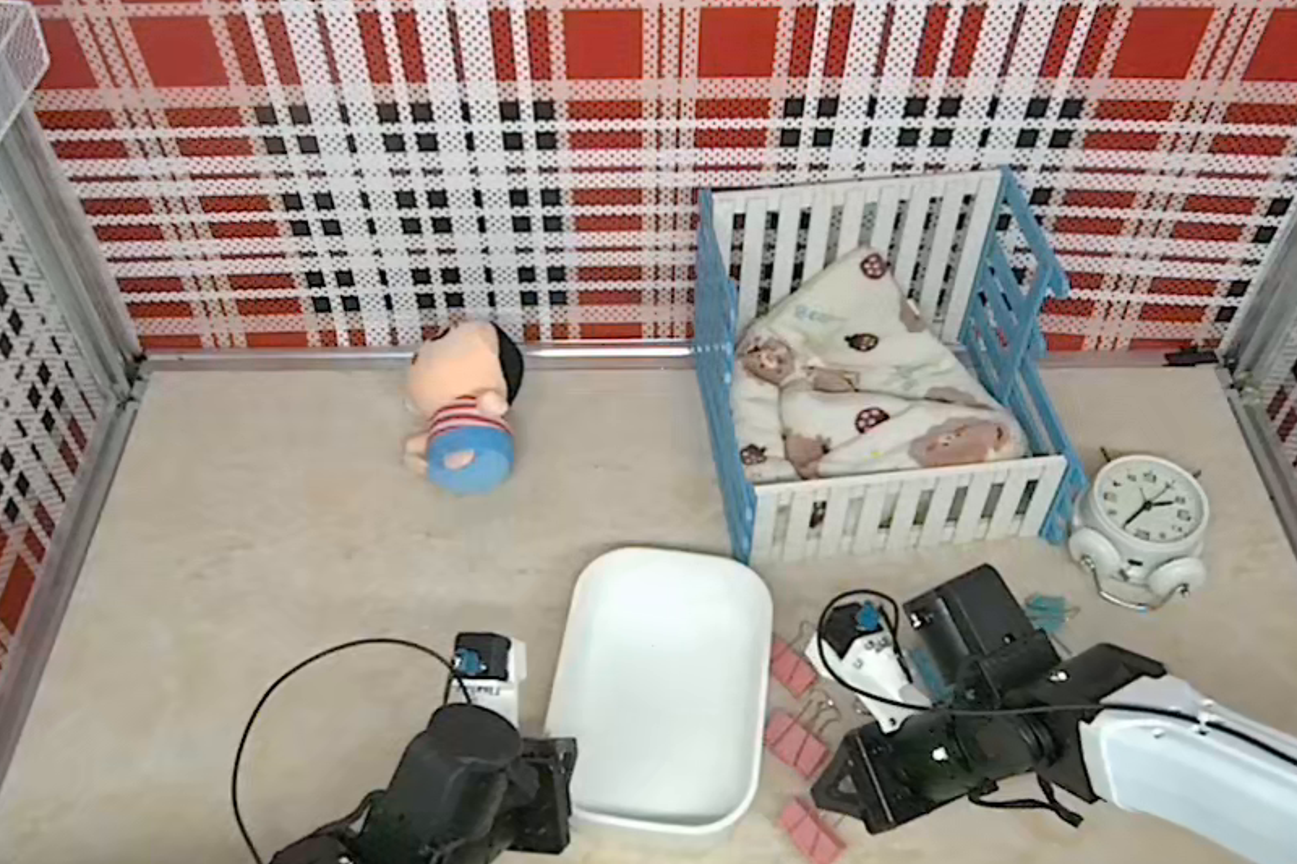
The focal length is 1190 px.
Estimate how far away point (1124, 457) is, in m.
1.07
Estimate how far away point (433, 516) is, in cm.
111.2
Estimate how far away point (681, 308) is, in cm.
127.1
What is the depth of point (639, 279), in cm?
124.1
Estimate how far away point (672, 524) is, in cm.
110.3
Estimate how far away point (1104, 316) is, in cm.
125.2
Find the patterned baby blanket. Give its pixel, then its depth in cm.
(842, 376), 119.2 cm
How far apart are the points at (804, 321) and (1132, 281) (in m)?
0.36
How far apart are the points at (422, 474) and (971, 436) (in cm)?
49.9
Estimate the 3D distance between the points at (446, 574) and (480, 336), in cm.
22.5
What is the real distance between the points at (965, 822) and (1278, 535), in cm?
43.5
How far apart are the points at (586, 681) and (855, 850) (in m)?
0.25
